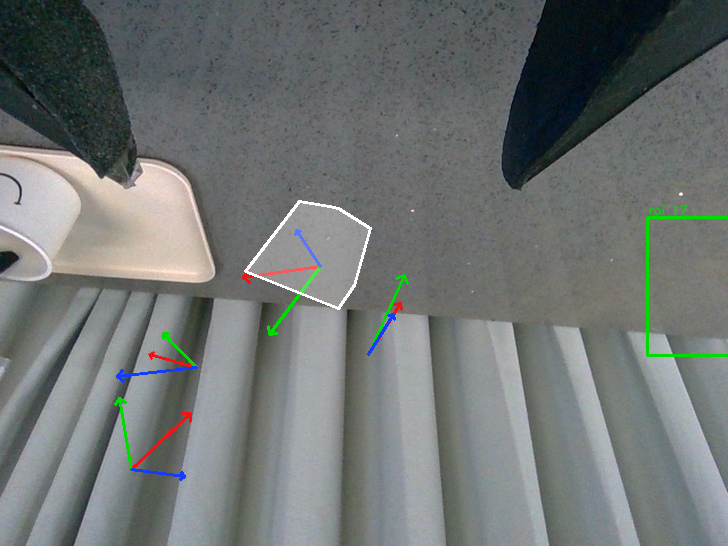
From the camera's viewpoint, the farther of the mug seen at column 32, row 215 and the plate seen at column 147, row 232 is the plate.
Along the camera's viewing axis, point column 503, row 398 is 631 millimetres out.
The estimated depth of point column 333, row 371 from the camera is 645 millimetres.
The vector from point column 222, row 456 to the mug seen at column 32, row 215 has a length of 341 millimetres.
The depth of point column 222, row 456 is 556 millimetres.
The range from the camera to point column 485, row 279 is 622 millimetres.
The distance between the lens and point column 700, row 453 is 627 millimetres.
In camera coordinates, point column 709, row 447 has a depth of 638 millimetres.
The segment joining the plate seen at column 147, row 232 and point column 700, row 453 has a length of 789 millimetres.
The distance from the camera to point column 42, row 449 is 522 millimetres.
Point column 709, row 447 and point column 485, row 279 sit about 403 millimetres from each other.
